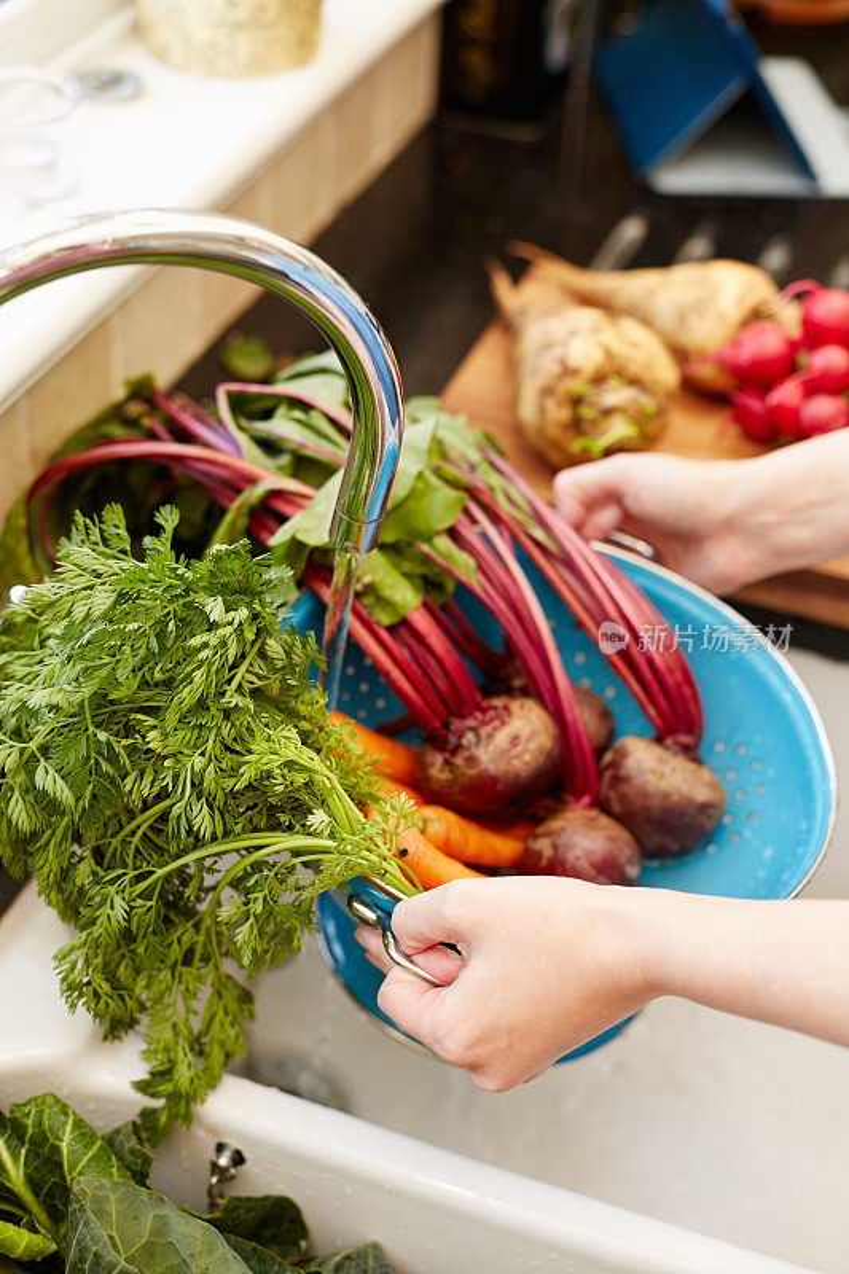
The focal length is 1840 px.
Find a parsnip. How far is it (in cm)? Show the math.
Position in the image: (671, 298)
Edge pixels: (512, 247), (770, 311)
Size in the image = √((770 − 512)² + (311 − 247)²) = 266 px
Physical size ≈ 16.0 cm
Distance = focal length × physical size ÷ size in the image = 1840 × 16.0 ÷ 266 = 110.7 cm
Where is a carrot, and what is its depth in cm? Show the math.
Position in the image: (470, 838)
Edge pixels: (419, 819), (520, 857)
Size in the image = √((520 − 419)² + (857 − 819)²) = 108 px
Physical size ≈ 4.8 cm
Distance = focal length × physical size ÷ size in the image = 1840 × 4.8 ÷ 108 = 81.8 cm
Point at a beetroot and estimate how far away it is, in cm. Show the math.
Position in the image: (491, 758)
Edge pixels: (418, 785), (556, 733)
Size in the image = √((556 − 418)² + (785 − 733)²) = 147 px
Physical size ≈ 6.7 cm
Distance = focal length × physical size ÷ size in the image = 1840 × 6.7 ÷ 147 = 83.9 cm
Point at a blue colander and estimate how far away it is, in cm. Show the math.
Position in the image: (733, 744)
Edge pixels: (322, 897), (824, 734)
Size in the image = √((824 − 322)² + (897 − 734)²) = 528 px
Physical size ≈ 24.4 cm
Distance = focal length × physical size ÷ size in the image = 1840 × 24.4 ÷ 528 = 85.0 cm
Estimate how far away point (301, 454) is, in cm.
88.0
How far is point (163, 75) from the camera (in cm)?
103.6
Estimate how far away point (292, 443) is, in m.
0.871
